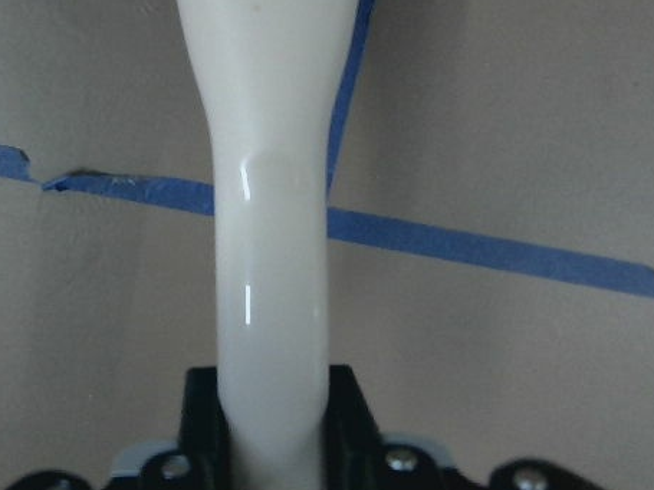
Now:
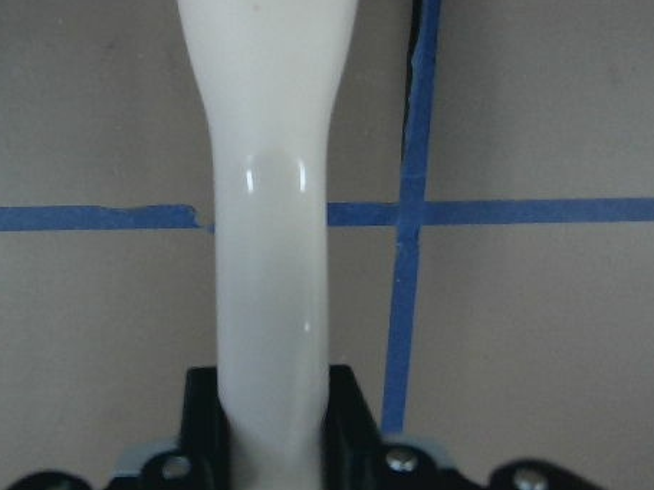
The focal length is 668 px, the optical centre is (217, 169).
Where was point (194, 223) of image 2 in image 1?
[25, 174]
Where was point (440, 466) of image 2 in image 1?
on the gripper
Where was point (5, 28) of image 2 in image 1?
out of view
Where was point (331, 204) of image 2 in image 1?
[204, 185]
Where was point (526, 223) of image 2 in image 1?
[455, 261]
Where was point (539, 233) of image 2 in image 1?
[469, 277]
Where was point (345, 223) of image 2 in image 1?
hidden
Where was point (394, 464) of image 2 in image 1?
on the gripper
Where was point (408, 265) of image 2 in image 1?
hidden
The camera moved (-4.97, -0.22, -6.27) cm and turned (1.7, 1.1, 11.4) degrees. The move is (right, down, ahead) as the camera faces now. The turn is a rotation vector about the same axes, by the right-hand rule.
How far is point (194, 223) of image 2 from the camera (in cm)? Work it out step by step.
Match in image 1: (25, 174)
Lens distortion: small
Corrected for the turn = (25, 174) rotated by (-1.7, -1.1, -11.4) degrees = (18, 233)
Shift in x = 18 - 194 = -176 px
Pixels from centre = 18 - 217 = -199 px
Depth = (focal length × move right - pixels from centre × move ahead) / shift = (668 × (-4.97) - (-199) × (-6.27)) / (-176) = (-3319.96 - 1247.73) / (-176) = -4567.69 / (-176) = 26.0 cm
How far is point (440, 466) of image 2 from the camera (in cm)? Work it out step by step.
Match in image 1: it moves with the camera, so can't triangulate
Depth ≈ 11.2 cm
